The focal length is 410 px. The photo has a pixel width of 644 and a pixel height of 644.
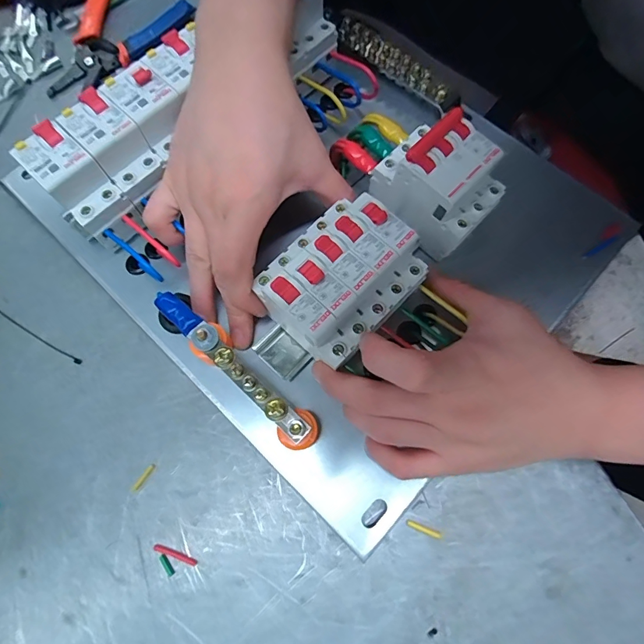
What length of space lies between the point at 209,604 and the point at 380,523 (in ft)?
0.39

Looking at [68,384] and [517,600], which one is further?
[68,384]

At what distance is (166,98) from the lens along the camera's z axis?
281 mm

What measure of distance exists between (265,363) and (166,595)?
0.16 m

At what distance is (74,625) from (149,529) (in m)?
0.07

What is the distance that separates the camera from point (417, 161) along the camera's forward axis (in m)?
0.26

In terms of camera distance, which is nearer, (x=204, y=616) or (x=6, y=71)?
(x=204, y=616)

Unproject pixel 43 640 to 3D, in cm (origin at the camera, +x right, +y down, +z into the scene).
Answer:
(-17.3, 19.8, 25.6)

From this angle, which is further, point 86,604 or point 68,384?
point 68,384

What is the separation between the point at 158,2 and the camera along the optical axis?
0.44 metres

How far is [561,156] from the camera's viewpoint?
1.900 feet

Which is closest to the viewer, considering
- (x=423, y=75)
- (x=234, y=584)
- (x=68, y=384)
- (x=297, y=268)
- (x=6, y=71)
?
(x=297, y=268)

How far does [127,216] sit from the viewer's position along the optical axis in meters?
0.30

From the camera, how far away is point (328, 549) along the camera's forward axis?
26.8cm

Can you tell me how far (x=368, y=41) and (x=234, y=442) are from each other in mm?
362

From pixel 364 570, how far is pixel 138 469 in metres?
0.17

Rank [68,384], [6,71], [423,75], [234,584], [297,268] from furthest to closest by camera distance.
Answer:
[6,71] > [423,75] > [68,384] > [234,584] > [297,268]

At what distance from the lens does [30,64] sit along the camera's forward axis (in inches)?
16.14

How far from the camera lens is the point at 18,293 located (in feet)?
1.10

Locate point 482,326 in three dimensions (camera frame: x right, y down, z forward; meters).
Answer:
(0.100, 0.003, 0.256)

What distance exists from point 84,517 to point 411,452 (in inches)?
8.86

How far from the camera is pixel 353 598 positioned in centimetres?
25.9

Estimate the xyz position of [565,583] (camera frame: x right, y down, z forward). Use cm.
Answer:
(15.3, 16.4, 25.8)
